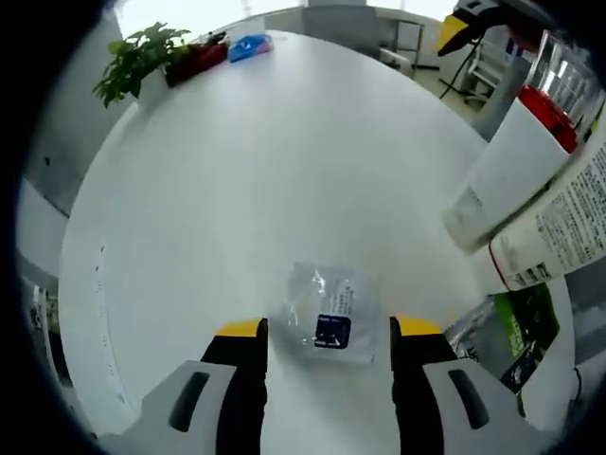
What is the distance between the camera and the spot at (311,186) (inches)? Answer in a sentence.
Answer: Seen from the camera, the spot at (311,186) lies at a depth of 6.6 in.
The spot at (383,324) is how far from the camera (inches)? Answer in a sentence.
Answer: The spot at (383,324) is at a depth of 4.7 in.
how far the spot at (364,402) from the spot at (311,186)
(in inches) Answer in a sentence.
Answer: The Euclidean distance from the spot at (364,402) to the spot at (311,186) measures 6.8 in.
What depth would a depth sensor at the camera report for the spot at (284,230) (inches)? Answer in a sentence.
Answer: Relative to the camera, the spot at (284,230) sits at a depth of 6.0 in.
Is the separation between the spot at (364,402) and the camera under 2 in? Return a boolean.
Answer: false
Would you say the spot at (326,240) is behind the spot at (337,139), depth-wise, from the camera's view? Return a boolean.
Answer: false
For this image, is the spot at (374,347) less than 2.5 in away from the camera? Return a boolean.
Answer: false
